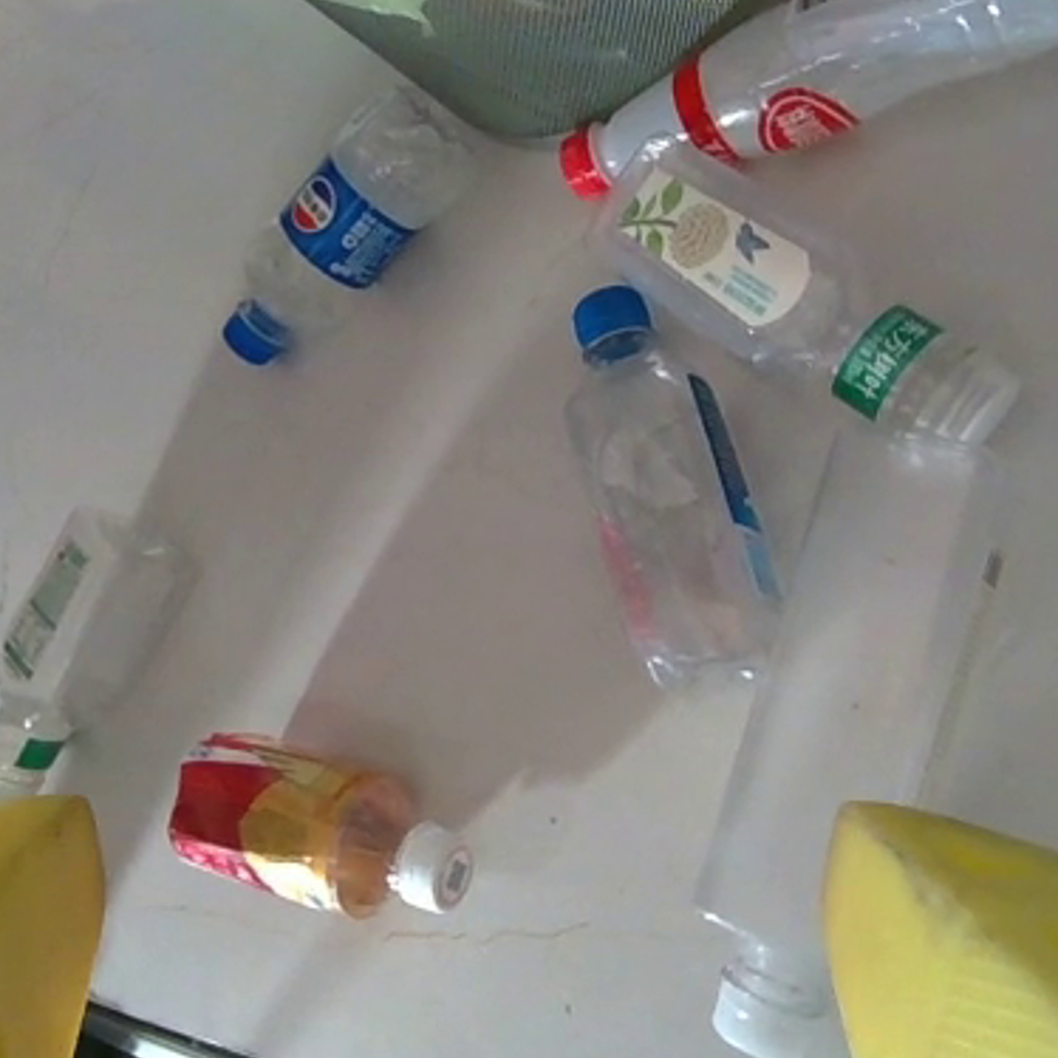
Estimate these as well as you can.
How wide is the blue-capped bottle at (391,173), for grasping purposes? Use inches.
2.2 in

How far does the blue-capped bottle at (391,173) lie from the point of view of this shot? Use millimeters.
512 mm

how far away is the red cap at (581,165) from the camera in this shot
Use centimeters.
48.6 cm

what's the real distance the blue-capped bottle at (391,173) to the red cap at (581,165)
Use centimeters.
8.8 cm

